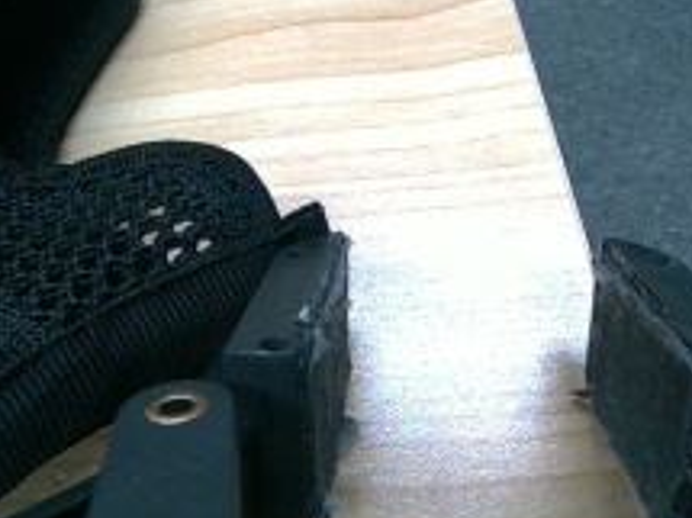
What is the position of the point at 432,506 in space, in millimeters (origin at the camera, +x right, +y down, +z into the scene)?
(13, 38, 105)

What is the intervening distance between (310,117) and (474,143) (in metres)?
0.033

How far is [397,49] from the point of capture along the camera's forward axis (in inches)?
5.90

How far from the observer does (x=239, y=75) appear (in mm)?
149

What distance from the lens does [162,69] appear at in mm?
151

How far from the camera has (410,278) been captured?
12.4 centimetres

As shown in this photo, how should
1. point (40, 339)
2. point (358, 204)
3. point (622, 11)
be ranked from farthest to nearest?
point (622, 11) > point (358, 204) > point (40, 339)

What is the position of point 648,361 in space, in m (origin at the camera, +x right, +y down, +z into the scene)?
(0.035, 0.012, 0.078)

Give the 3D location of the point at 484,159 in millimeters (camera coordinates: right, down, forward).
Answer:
(27, -19, 135)

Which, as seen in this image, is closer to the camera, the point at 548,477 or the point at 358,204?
the point at 548,477

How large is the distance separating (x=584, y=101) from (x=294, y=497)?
919mm

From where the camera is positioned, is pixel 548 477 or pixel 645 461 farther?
pixel 548 477

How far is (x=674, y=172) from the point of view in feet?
2.739

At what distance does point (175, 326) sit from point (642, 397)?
0.225 ft

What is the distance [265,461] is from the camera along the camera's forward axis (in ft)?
0.240

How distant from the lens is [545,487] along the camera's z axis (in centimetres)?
10.5

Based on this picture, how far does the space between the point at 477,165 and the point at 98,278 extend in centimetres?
7.1

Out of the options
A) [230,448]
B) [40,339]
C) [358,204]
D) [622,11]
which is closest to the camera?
[230,448]

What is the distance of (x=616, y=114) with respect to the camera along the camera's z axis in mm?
888

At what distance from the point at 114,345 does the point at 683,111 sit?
0.934m

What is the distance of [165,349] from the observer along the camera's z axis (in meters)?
0.110

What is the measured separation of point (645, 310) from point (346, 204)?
0.064m
